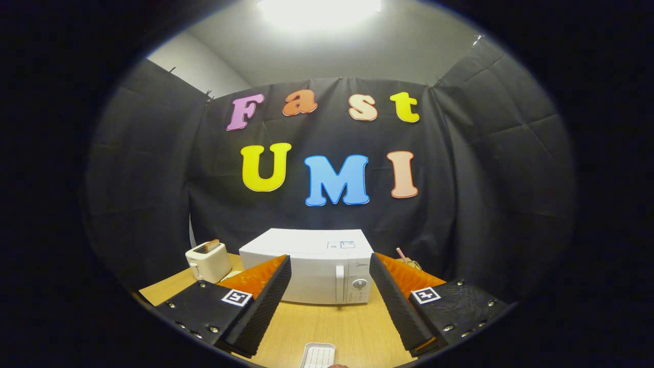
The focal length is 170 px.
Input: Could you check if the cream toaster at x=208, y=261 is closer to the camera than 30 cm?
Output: nope
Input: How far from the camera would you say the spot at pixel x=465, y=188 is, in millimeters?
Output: I'd say 656 mm.
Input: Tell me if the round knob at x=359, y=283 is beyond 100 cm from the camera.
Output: nope
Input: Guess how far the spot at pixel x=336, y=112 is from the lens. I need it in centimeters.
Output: 90.2 cm or so.
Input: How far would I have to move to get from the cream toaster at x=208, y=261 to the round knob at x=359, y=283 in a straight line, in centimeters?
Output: Around 55.3 cm.
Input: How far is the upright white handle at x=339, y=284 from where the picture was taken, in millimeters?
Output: The upright white handle at x=339, y=284 sits about 395 mm away.
